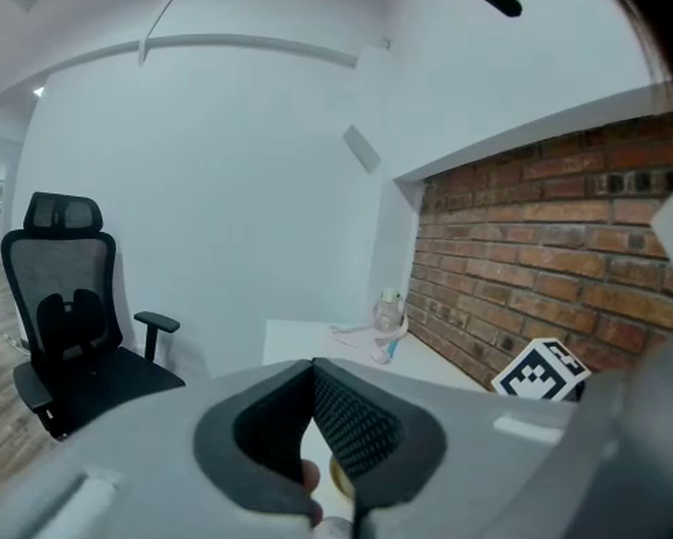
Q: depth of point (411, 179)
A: about 0.841 m
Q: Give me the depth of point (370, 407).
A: about 0.067 m
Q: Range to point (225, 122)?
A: about 0.747 m
